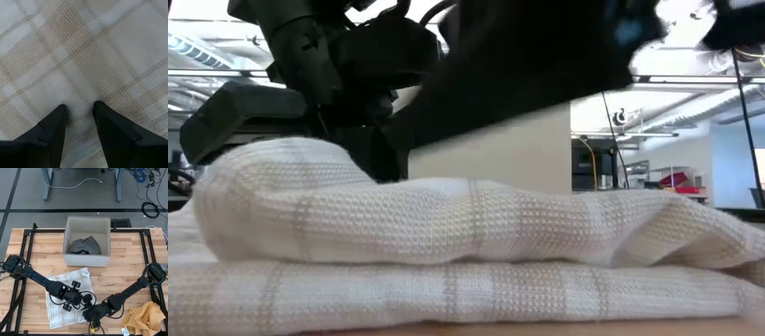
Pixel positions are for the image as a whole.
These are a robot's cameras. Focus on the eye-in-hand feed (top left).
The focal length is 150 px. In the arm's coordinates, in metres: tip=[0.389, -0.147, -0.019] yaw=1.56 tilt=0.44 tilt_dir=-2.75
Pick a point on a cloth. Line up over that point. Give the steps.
Cloth: at (72, 70)
Going straight down, the gripper lands at: (82, 111)
Gap right in the image: about -0.005 m
Gap up in the image: about 0.029 m
Image right, in the arm's axes = (cos(yaw), sin(yaw)) = (cos(1.56), sin(1.56)) = (0.011, 1.000)
Image up, in the arm's axes = (-sin(yaw), cos(yaw)) = (-1.000, 0.011)
Move = gap right * image right + gap up * image up = -0.005 * (0.011, 1.000) + 0.029 * (-1.000, 0.011) = (-0.029, -0.005) m
Goal = tip + move = (0.389, -0.147) + (-0.029, -0.005) = (0.360, -0.152) m
Length of the move = sqrt((-0.029)^2 + (-0.005)^2) = 0.029 m
Lined up before the move (within 0.02 m)? 0.029 >= 0.02, so no
